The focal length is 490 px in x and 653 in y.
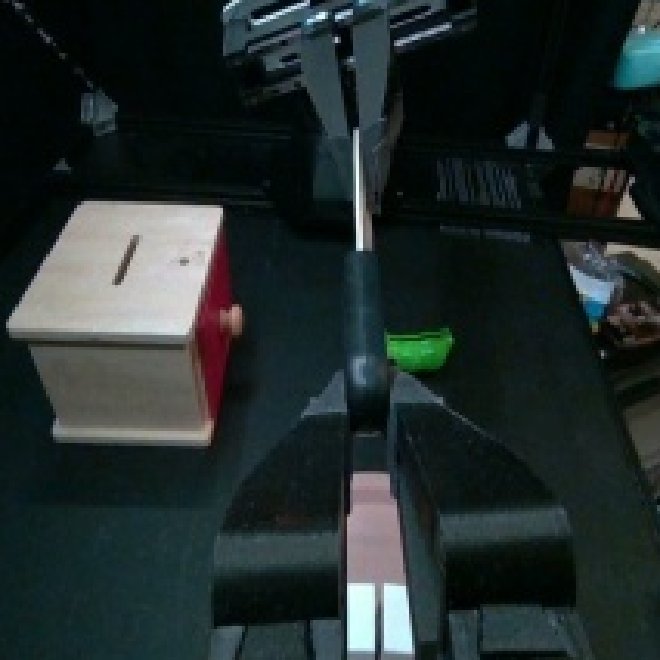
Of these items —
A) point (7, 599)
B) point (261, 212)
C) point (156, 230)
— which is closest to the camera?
point (7, 599)

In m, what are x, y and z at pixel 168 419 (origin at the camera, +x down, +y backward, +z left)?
(0.060, -0.434, 0.142)

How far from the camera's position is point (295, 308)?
0.557 metres

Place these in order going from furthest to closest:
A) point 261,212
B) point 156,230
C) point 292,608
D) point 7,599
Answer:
point 261,212
point 156,230
point 7,599
point 292,608

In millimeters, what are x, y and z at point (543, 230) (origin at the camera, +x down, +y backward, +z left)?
(-104, -664, -298)

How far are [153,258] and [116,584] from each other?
0.662ft

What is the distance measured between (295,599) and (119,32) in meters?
0.820

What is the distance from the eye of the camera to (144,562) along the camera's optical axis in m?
0.381

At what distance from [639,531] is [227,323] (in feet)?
1.277

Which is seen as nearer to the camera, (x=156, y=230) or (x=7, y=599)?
(x=7, y=599)

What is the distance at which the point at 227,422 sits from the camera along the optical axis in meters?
0.461

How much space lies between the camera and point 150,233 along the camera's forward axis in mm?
454

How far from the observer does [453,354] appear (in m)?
0.519

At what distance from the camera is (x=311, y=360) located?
0.510 metres

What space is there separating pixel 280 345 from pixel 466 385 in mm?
196

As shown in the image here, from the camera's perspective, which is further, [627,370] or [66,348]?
[627,370]

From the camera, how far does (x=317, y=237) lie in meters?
0.642

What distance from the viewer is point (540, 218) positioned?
0.664 metres

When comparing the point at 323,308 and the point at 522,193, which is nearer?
the point at 323,308

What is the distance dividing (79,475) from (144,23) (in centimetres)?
53.8

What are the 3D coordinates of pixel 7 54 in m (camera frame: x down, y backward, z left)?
(-0.253, -0.594, 0.393)

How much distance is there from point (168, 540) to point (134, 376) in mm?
104

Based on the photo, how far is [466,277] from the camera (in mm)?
598
